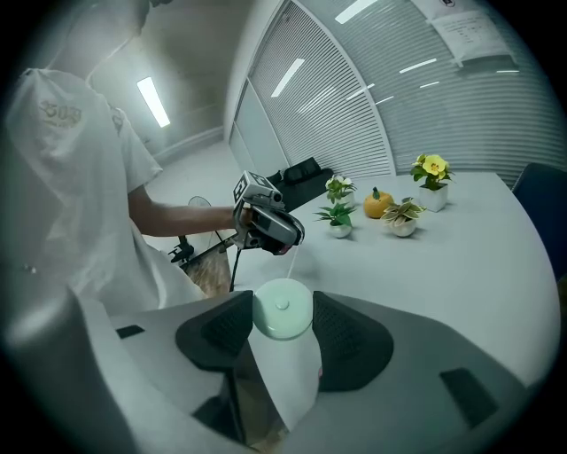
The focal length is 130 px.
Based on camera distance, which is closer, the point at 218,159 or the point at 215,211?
the point at 215,211

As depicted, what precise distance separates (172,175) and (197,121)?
146.7cm

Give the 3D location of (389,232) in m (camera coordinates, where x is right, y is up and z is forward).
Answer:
(0.274, -0.016, 0.288)

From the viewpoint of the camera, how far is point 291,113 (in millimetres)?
1061

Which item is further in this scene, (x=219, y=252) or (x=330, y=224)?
(x=219, y=252)

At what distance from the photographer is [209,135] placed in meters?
2.722

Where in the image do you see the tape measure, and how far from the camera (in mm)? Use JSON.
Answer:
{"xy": [281, 306], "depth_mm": 99}

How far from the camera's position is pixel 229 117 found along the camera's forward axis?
2203 mm

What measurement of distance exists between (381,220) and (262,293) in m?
0.406

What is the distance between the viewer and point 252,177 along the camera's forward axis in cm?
26.6

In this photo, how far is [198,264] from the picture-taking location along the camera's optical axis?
2812mm

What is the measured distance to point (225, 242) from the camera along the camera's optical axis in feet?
11.042

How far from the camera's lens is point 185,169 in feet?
9.323

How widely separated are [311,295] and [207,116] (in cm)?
375.5

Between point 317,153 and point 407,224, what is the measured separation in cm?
109.9

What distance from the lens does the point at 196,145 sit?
2.852 m

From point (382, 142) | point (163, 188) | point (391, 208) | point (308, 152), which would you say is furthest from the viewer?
point (163, 188)

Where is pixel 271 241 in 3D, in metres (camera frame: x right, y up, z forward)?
(-0.021, -0.030, 0.270)
